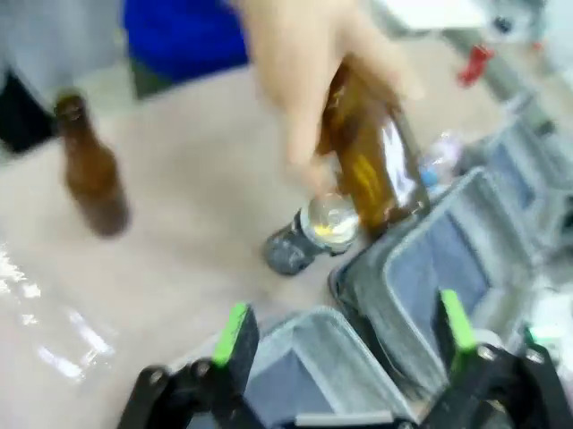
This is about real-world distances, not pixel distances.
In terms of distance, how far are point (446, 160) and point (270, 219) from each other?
0.321 meters

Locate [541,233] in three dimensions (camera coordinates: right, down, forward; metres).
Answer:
(0.487, 0.028, 0.486)

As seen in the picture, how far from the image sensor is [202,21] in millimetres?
400

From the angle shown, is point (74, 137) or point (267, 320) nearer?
point (74, 137)

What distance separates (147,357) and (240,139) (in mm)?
298

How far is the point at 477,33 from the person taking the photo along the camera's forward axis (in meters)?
1.122

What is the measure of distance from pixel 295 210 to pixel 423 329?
0.240 meters

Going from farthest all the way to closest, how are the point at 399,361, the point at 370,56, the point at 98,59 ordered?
1. the point at 98,59
2. the point at 399,361
3. the point at 370,56

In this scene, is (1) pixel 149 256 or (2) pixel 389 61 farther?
(1) pixel 149 256

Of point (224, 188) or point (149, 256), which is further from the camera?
point (224, 188)

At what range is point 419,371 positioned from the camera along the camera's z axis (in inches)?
12.22

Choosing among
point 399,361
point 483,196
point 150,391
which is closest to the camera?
point 150,391

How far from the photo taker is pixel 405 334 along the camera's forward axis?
0.308 metres

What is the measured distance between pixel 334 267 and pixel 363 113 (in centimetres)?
25.6

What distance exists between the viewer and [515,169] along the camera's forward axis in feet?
2.065

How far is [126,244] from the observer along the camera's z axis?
336 mm

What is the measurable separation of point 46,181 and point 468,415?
1.459ft

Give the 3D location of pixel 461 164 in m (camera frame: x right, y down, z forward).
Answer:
(0.322, -0.100, 0.533)

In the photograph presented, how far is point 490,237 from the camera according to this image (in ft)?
1.510

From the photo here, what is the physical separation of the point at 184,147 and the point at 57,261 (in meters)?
0.215

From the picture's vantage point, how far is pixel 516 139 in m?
0.619

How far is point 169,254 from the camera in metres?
0.348

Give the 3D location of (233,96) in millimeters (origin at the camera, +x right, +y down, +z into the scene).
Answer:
(-79, -182, 456)
